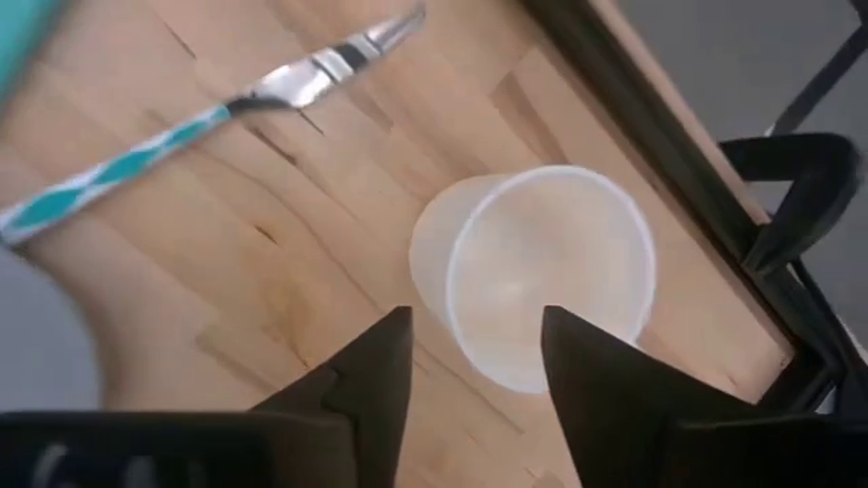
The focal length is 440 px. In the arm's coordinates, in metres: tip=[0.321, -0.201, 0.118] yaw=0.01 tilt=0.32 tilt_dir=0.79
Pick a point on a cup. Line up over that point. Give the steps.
Cup: pixel (532, 237)
Spot straight below the gripper: (397, 246)
Error right in the image ≈ 0.074 m
Error up in the image ≈ 0.004 m
Image right, in the arm's axes = (cos(yaw), sin(yaw)) = (cos(0.01), sin(0.01)) = (1.000, 0.010)
Image up, in the arm's axes = (-sin(yaw), cos(yaw)) = (-0.010, 1.000)
Move = error right × image right + error up × image up = 0.074 × (1.000, 0.010) + 0.004 × (-0.010, 1.000) = (0.074, 0.005) m
Target = tip + move = (0.321, -0.201) + (0.074, 0.005) = (0.395, -0.196) m
Distance to move = √(0.074² + 0.005²) = 0.074 m
Lined up to begin with (within 0.02 m)? 0.074 ≥ 0.02, so no
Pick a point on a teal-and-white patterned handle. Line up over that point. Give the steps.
Teal-and-white patterned handle: pixel (29, 217)
Spot straight below the gripper: (397, 246)
Error right in the image ≈ -0.162 m
Error up in the image ≈ 0.019 m
Image right, in the arm's axes = (cos(yaw), sin(yaw)) = (cos(0.01), sin(0.01)) = (1.000, 0.010)
Image up, in the arm's axes = (-sin(yaw), cos(yaw)) = (-0.010, 1.000)
Move = error right × image right + error up × image up = -0.162 × (1.000, 0.010) + 0.019 × (-0.010, 1.000) = (-0.162, 0.017) m
Target = tip + move = (0.321, -0.201) + (-0.162, 0.017) = (0.159, -0.184) m
Distance to move = √((-0.162)² + 0.017²) = 0.163 m
Lined up to begin with (within 0.02 m)? 0.163 ≥ 0.02, so no
